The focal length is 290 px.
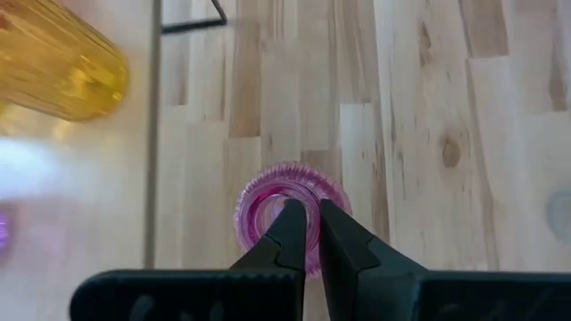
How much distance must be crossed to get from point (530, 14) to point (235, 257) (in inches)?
15.80

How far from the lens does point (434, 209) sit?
0.937ft

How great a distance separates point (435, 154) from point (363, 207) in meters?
0.091

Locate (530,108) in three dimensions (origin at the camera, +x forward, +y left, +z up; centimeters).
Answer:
(28.5, -24.3, 5.4)

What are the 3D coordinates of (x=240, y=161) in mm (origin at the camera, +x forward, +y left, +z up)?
(324, 52, 1)

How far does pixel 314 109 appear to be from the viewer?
1.050 feet

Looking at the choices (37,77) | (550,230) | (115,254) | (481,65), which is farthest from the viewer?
(481,65)

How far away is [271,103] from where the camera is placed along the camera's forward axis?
1.079 feet

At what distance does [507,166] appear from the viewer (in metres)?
0.281

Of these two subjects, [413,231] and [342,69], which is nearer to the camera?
[413,231]

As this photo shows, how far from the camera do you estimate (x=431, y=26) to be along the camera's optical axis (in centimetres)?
31.3

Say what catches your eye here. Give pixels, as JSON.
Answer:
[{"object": "ribbed pink-purple glass vase", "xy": [251, 210]}]

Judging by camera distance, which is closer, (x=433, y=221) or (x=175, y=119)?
(x=433, y=221)

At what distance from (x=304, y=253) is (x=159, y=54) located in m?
0.191

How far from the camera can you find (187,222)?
32.3 centimetres

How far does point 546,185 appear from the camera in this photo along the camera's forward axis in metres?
0.273

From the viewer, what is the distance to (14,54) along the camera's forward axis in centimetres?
13.5

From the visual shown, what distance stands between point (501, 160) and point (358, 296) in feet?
0.979
